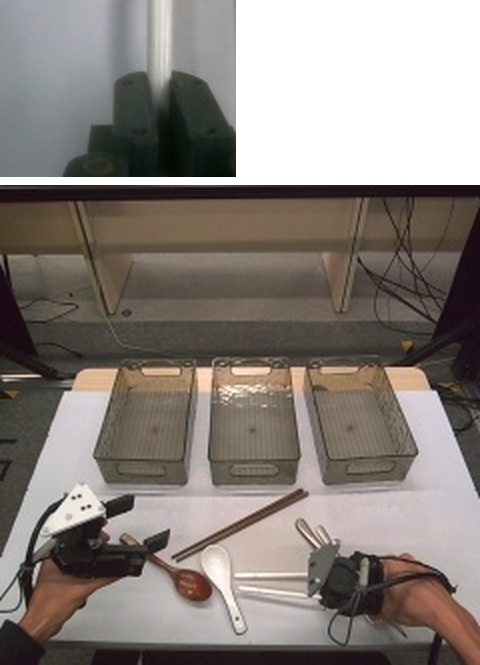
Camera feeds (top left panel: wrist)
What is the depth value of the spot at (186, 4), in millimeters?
The spot at (186, 4) sits about 128 millimeters away.
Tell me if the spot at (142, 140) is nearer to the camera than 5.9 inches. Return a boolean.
true
